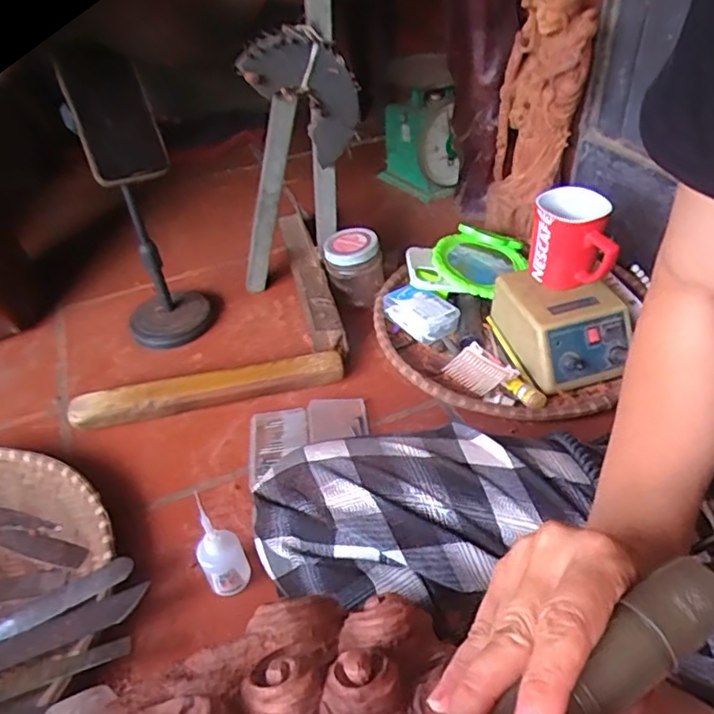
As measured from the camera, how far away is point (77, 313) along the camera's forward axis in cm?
79.7

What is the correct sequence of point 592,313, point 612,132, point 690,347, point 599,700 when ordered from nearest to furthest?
1. point 599,700
2. point 690,347
3. point 592,313
4. point 612,132

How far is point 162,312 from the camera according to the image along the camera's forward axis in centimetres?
76.2

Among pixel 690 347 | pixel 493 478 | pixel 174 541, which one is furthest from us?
pixel 174 541

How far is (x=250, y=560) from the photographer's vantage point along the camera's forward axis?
0.535 metres

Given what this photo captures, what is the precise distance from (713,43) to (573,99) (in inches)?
21.24

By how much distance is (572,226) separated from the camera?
0.624 meters

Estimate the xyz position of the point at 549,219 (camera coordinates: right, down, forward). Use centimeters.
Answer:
(20.5, -14.7, 63.2)

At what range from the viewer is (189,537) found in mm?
551

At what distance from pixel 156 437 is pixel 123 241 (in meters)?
0.467

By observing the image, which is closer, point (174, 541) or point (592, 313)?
point (174, 541)

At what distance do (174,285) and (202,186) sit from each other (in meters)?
0.275

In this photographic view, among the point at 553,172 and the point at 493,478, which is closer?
the point at 493,478

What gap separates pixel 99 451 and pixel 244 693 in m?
0.435

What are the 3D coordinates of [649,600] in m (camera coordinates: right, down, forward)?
(0.111, 0.092, 0.224)

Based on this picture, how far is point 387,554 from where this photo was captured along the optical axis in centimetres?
37.7

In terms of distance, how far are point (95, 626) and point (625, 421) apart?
0.424 metres

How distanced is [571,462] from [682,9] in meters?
0.543

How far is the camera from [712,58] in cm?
23.9

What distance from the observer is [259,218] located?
743mm

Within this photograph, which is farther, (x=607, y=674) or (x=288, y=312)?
(x=288, y=312)

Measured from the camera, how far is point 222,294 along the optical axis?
840mm

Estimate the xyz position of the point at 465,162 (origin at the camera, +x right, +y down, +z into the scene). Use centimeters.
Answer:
(17.2, -30.8, 93.7)
